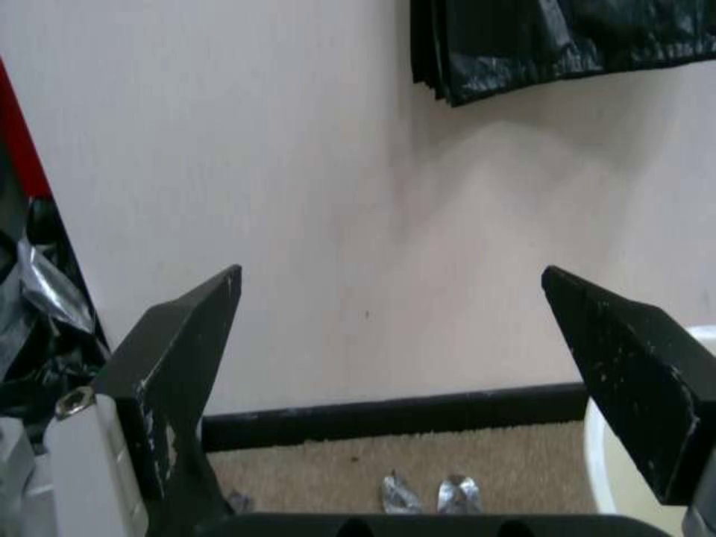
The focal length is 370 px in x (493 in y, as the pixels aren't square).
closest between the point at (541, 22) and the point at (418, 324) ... point at (541, 22)
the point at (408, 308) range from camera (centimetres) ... 48
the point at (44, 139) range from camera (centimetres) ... 40
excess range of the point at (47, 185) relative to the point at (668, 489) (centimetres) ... 38
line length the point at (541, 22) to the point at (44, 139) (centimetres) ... 52
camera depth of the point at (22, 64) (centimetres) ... 38
